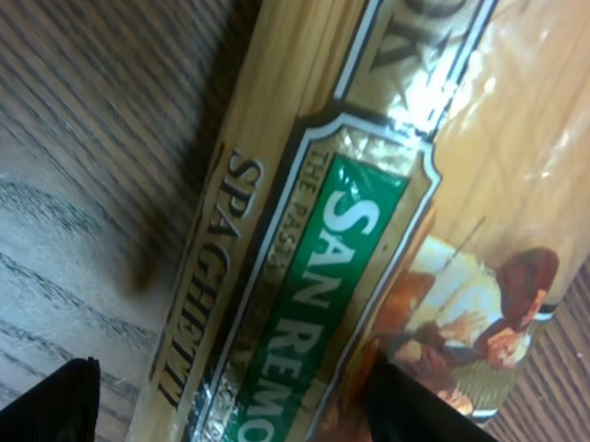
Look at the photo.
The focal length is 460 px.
<question>What's the range from the camera to the spot at pixel (185, 47)?</question>
<answer>9.3 centimetres</answer>
<question>Is the spot at pixel (450, 106) more than 11 centimetres from where the picture was taken? (Y/N)</question>
<answer>N</answer>
<question>What depth does the camera see the spot at pixel (102, 245) at?</question>
<answer>10.4 centimetres</answer>
<question>Tell me if the spot at pixel (274, 166) is nearer to the camera than 4 centimetres. (Y/N)</question>
<answer>N</answer>
<question>If you measured straight from the spot at pixel (438, 199) to the spot at pixel (6, 207) with a ruler, what would you get?</question>
<answer>8.9 centimetres</answer>
<question>Out of the spot at pixel (6, 207) and the spot at pixel (433, 412), which one is the farther away?</question>
<answer>The spot at pixel (6, 207)</answer>
<question>Tell me how far into the scene the spot at pixel (438, 199) sits, measured from the camera.</question>
<answer>8.0 centimetres</answer>
